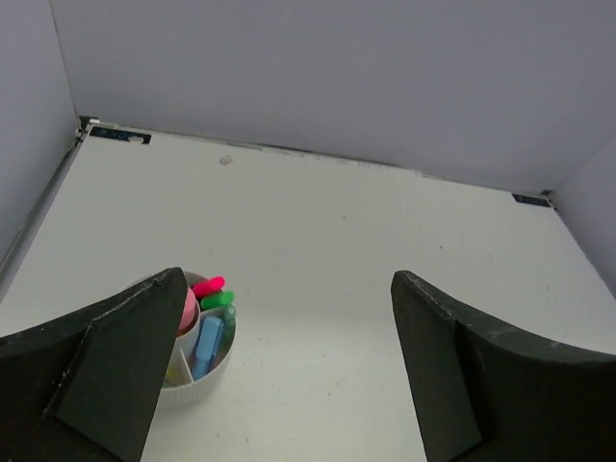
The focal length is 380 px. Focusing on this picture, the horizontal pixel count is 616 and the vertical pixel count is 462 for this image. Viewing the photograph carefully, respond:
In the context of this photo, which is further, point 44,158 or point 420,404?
point 44,158

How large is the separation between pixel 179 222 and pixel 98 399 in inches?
22.68

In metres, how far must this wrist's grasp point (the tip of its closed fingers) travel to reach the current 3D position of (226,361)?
0.319

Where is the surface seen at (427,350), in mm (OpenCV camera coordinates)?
(36, 33, 107)

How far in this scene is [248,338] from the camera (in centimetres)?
53.7

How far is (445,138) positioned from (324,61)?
341mm

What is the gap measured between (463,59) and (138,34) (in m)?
0.605

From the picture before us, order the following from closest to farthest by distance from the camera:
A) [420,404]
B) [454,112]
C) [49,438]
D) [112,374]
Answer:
[49,438], [112,374], [420,404], [454,112]

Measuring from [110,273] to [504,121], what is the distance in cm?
85.0

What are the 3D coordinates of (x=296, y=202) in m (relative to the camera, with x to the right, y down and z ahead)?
(-0.008, -0.062, 0.741)

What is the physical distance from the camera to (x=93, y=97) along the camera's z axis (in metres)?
0.734

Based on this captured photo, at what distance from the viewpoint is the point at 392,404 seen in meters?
0.526

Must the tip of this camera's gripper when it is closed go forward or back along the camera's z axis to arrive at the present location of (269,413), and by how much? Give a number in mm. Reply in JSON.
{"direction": "forward", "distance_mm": 330}

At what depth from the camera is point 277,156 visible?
0.818 metres

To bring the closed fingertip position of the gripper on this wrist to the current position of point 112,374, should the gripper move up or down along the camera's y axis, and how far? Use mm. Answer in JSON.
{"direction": "down", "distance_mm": 19}

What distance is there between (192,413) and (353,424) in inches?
8.21

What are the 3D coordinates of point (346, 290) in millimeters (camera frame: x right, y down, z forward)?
(77, 93, 635)

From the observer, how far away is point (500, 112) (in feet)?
2.695

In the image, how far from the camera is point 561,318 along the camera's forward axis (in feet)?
2.340

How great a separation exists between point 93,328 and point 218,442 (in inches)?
16.74

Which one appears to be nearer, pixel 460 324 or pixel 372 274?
pixel 460 324

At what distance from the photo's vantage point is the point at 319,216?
73.1 cm

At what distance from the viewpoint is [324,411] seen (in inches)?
19.59

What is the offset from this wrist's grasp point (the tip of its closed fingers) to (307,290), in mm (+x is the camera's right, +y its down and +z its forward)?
(16, 74, 466)

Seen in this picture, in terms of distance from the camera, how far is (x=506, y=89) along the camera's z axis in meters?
0.779

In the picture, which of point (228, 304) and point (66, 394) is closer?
point (66, 394)

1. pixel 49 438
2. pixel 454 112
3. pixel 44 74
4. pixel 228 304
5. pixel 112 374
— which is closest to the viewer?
pixel 49 438
